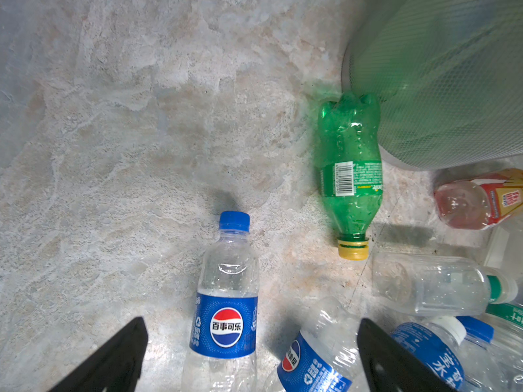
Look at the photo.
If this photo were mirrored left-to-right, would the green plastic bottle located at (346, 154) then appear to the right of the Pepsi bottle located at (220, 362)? no
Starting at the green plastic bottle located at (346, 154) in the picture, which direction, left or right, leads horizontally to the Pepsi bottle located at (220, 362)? left
